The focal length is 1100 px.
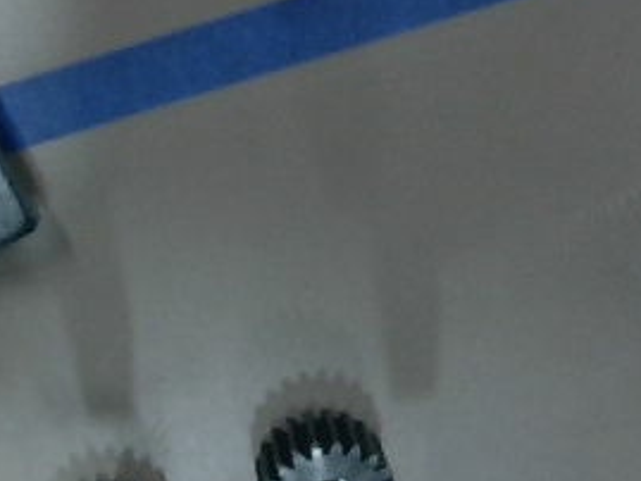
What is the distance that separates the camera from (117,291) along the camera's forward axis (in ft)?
0.56

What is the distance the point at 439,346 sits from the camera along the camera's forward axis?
183 millimetres

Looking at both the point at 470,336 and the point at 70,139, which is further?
the point at 470,336

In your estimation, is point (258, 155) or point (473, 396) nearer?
point (258, 155)

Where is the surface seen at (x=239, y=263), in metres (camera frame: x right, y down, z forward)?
(-0.013, 0.004, 0.172)

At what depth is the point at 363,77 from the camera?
0.16 metres

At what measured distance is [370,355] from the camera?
0.596 feet

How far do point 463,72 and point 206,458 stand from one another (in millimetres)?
76

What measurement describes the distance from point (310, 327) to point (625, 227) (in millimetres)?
52

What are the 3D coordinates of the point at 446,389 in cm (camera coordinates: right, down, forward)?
(2.1, 2.5, 18.6)

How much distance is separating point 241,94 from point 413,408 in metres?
0.06

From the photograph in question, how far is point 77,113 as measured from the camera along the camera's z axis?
16.0 cm

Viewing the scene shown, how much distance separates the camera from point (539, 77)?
0.551 feet

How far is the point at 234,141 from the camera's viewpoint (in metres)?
0.17

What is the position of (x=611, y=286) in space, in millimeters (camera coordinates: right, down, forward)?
(47, 7, 183)

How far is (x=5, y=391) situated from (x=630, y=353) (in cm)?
10.2

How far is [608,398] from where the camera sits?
7.51 inches

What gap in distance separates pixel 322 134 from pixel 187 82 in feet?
0.07

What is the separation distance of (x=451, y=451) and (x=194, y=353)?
0.156 feet

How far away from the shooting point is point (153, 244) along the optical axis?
169 mm

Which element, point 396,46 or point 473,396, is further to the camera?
point 473,396
